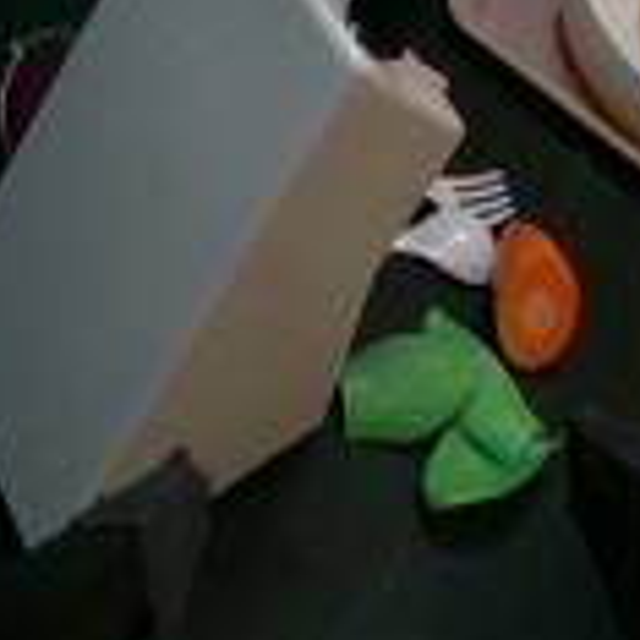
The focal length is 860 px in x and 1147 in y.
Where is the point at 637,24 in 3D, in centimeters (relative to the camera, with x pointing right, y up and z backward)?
(18.0, 12.6, -47.7)

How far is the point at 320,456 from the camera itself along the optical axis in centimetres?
29.7

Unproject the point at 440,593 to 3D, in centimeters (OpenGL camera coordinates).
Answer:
(4.1, -6.9, -28.6)

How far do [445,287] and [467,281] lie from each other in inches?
0.40

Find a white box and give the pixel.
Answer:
(188, 177)

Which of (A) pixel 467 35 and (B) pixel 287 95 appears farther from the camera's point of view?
(A) pixel 467 35

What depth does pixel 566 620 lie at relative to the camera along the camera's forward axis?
0.292m

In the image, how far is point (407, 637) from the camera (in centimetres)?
27.5

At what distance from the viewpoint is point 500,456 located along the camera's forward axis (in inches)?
12.07

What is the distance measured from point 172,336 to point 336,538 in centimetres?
9.7

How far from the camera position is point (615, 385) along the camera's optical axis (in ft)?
1.164

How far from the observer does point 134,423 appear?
220 mm

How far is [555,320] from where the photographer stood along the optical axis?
0.339 meters

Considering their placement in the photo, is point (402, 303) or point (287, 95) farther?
point (402, 303)

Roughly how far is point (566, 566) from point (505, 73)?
0.206 metres

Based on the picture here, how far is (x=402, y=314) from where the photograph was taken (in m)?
0.340

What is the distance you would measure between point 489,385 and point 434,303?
0.042 meters

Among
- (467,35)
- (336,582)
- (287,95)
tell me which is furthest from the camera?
(467,35)
